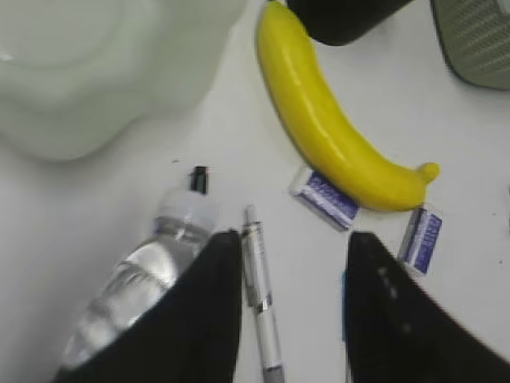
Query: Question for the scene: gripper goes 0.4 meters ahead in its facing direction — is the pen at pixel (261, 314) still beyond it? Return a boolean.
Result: false
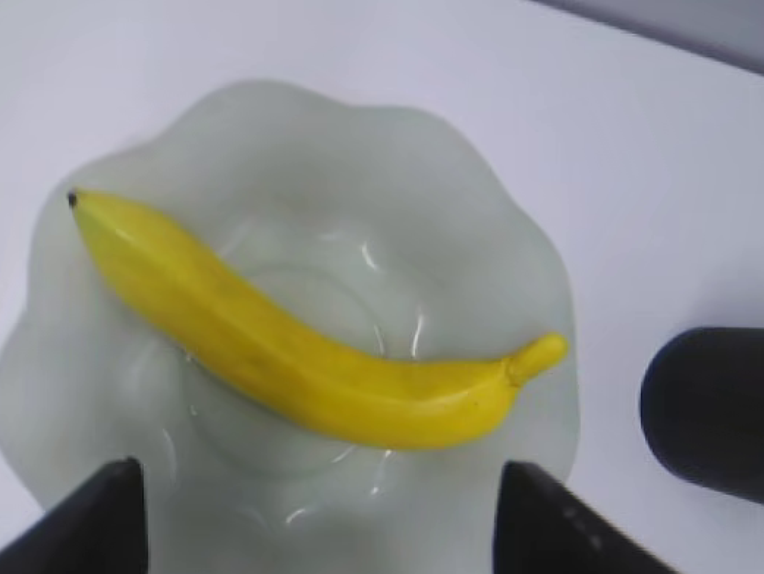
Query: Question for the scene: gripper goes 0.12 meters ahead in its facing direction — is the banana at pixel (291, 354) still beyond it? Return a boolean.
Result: true
